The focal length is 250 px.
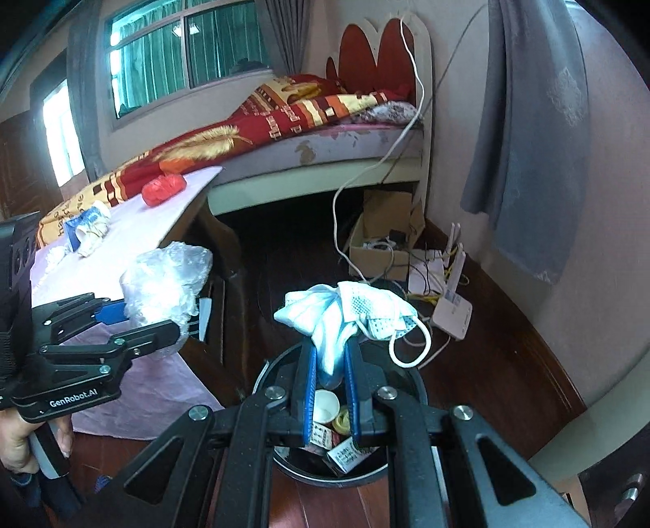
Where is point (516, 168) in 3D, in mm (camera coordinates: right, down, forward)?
(337, -199, 316)

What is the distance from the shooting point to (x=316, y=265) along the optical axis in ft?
3.021

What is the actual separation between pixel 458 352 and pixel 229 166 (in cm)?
83.8

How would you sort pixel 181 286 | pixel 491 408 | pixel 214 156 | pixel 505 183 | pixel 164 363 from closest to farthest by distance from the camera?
1. pixel 181 286
2. pixel 164 363
3. pixel 505 183
4. pixel 491 408
5. pixel 214 156

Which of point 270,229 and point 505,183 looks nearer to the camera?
point 505,183

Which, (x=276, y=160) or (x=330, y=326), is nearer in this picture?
(x=330, y=326)

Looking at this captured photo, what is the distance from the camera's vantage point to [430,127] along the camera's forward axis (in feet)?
2.346

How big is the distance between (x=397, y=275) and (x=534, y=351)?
1.643ft

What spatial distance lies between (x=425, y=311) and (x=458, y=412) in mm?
673

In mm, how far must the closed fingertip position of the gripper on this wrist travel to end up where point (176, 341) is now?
108

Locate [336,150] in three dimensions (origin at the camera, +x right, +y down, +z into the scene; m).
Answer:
(0.028, -0.406, 0.710)

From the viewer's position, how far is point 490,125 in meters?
0.347

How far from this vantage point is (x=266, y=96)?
3.985ft

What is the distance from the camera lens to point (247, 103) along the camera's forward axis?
138.6 centimetres

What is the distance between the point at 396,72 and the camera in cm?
69.5

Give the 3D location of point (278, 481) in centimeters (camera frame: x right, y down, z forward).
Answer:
(-10.2, 41.7, 38.5)

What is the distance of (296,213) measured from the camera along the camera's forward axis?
4.096 feet

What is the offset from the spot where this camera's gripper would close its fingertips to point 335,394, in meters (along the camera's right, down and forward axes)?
(0.015, 0.195, 0.337)

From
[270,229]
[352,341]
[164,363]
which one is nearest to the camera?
[352,341]

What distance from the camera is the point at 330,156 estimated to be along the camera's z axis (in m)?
0.719

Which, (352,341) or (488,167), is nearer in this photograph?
(352,341)

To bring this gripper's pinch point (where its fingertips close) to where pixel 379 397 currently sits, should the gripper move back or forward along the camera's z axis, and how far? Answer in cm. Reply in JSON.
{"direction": "back", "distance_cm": 5.5}

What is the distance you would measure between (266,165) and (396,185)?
19.79 inches

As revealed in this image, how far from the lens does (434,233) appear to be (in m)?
0.927

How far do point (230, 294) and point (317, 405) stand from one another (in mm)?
429

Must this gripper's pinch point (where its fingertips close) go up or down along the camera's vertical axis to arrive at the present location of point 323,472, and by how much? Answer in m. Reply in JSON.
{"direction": "down", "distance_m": 0.328}

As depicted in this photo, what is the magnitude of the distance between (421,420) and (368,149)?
0.823 m
